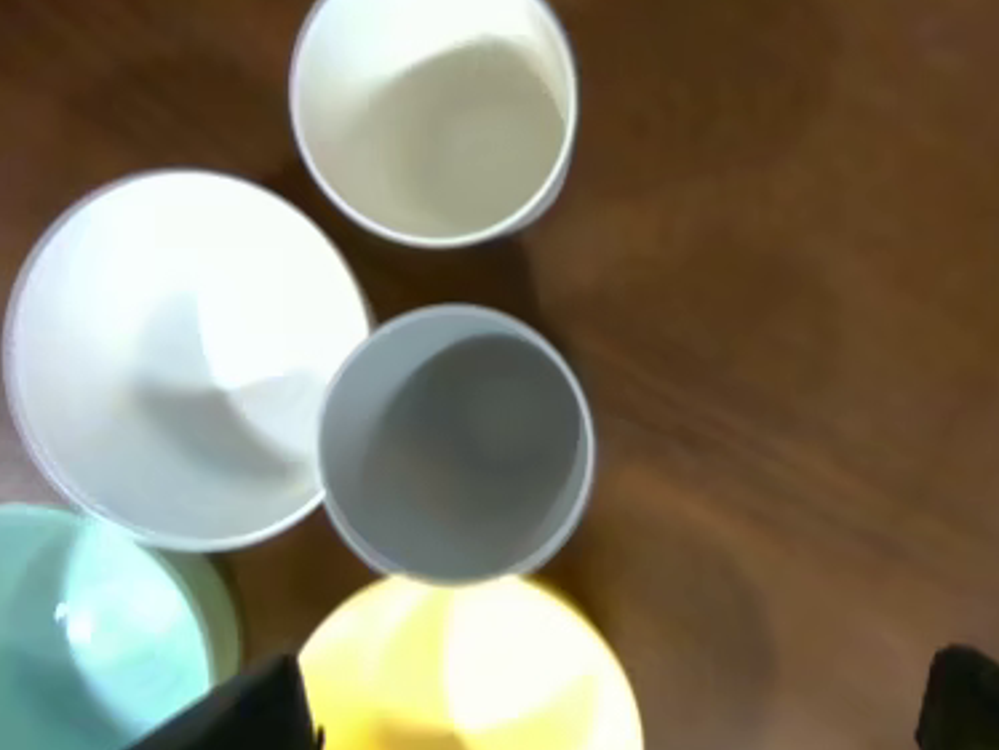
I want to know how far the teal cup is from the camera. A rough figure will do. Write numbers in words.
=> thirteen inches
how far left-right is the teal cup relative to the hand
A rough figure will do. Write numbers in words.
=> nine inches left
